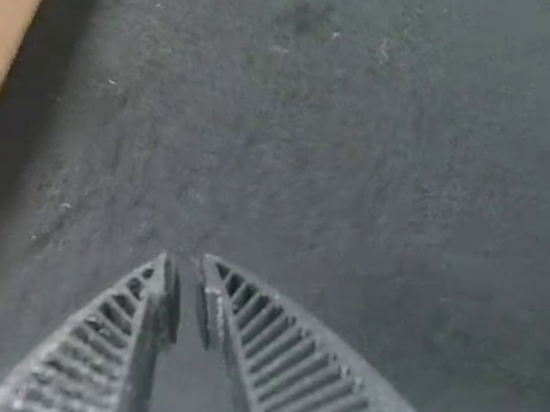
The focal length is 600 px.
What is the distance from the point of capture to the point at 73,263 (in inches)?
8.14

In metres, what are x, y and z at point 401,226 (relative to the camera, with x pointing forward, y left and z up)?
(0.217, -0.045, -0.007)

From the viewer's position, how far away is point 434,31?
251 millimetres

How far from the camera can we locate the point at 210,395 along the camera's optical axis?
0.629 feet

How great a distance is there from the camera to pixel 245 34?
0.810 feet

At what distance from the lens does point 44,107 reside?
23.0 cm

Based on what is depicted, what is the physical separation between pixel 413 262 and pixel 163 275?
0.112 meters

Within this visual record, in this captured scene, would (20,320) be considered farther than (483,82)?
No

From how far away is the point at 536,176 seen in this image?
8.96 inches

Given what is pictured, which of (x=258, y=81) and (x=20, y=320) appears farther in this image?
(x=258, y=81)

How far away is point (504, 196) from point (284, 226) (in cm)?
8.0

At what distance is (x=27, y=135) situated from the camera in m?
0.225

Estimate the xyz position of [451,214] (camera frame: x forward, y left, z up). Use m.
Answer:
(0.220, -0.063, -0.003)

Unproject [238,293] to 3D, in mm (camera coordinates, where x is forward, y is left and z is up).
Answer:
(119, 7, -18)

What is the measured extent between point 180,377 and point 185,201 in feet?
0.203

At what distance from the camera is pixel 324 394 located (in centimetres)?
9.4

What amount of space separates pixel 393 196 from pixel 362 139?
1.00 inches

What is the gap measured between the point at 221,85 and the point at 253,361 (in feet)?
0.509

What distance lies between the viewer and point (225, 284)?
0.123 metres

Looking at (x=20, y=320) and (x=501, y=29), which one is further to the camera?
(x=501, y=29)

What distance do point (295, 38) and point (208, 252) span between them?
0.323 feet
